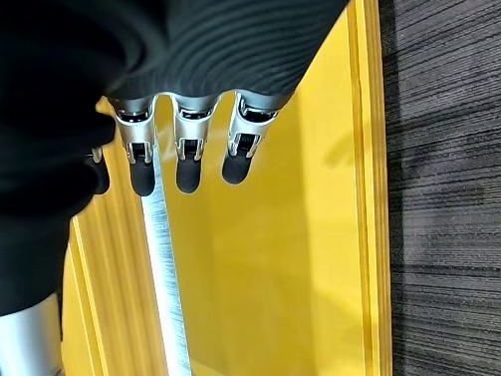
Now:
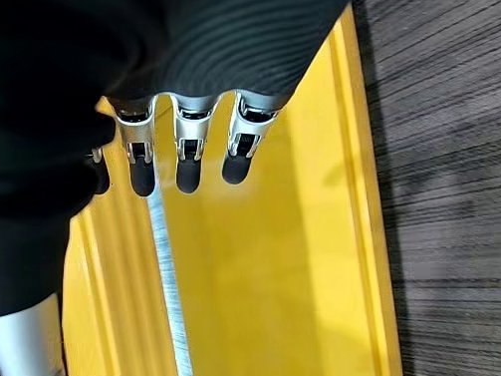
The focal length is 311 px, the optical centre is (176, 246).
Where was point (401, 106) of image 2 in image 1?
[420, 80]
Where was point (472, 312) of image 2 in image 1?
[468, 300]
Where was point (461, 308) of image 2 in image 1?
[458, 296]
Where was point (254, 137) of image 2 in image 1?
on the gripper
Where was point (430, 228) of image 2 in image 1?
[436, 214]
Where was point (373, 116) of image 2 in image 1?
[388, 90]
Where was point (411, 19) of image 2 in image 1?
out of view
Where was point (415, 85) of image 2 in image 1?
[437, 58]
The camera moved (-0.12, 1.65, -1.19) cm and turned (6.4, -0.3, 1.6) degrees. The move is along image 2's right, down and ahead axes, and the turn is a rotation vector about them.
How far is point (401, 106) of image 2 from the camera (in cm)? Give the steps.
Match in image 1: (420, 80)
Lens distortion: small
Without the rotation = (420, 80) rotated by (-6.4, 0.3, -1.6) degrees = (406, 115)
Disparity in y = 115 − 106 = 9 px, too small to triangulate
Depth ≈ 39.2 cm
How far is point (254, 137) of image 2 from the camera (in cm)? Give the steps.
Match in image 1: it moves with the camera, so can't triangulate
Depth ≈ 13.3 cm
